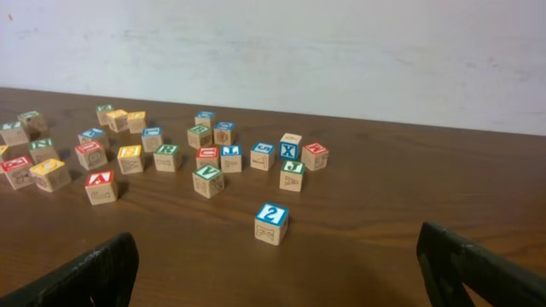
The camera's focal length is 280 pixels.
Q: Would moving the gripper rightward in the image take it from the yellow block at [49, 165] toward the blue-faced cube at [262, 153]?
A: Yes
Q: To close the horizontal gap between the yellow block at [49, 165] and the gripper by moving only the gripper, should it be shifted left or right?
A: Left
